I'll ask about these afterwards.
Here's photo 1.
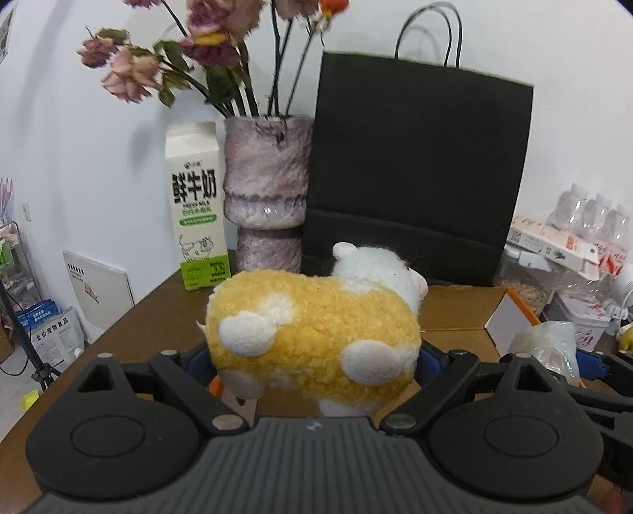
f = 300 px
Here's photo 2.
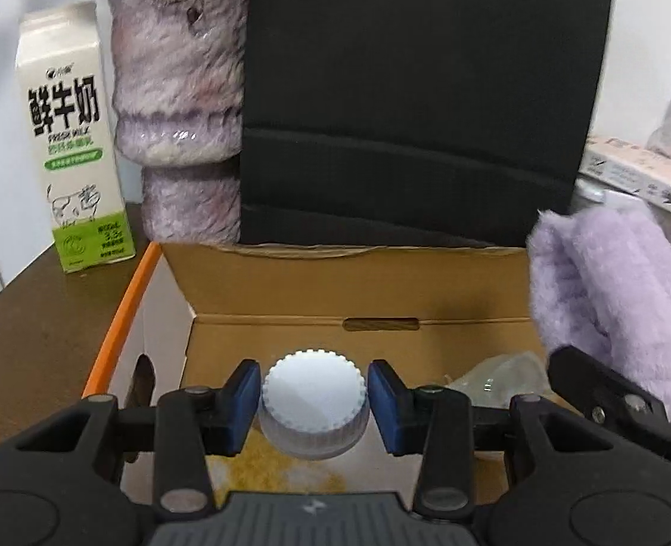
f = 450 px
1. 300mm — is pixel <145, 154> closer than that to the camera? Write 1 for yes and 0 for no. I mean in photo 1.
0
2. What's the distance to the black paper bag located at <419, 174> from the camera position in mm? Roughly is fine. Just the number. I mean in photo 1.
312
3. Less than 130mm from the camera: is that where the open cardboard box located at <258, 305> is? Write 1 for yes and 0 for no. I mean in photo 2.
0
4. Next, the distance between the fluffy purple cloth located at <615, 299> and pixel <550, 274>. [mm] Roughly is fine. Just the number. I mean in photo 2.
37
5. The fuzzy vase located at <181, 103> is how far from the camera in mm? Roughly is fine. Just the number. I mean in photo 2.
301
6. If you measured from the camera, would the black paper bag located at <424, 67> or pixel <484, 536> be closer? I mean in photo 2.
pixel <484, 536>
